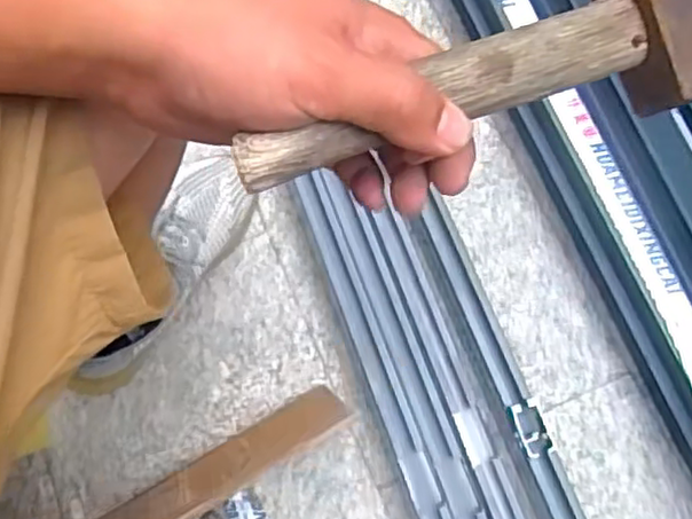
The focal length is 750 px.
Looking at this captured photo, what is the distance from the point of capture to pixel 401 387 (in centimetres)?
76.7

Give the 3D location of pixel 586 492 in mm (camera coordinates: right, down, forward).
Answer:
(246, 239, 800)

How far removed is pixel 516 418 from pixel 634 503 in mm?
167

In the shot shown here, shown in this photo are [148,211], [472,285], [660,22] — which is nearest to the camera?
[660,22]

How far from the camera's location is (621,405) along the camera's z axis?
0.820 metres

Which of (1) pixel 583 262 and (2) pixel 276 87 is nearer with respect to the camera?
(2) pixel 276 87

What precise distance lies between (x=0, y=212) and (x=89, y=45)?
0.109m

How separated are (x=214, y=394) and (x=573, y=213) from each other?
439mm

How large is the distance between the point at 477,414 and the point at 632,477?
0.185m

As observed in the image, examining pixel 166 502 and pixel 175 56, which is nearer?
pixel 175 56

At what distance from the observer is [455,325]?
0.816m

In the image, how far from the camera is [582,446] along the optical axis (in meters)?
0.813

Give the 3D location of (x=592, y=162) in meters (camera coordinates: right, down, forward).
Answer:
(0.261, -0.104, 0.807)

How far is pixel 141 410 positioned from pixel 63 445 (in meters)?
0.084

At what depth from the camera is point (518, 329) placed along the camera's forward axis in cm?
83.6

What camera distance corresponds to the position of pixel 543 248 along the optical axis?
86.0 centimetres

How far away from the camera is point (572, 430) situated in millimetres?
816

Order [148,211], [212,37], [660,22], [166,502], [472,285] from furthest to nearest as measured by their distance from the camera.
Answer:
[472,285]
[166,502]
[148,211]
[660,22]
[212,37]

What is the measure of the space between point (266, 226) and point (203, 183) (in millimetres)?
90

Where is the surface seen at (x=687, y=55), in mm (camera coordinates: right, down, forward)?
(144, -86, 321)

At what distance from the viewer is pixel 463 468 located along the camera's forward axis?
0.746 meters

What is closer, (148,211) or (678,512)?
(148,211)

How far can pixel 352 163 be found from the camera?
1.144ft
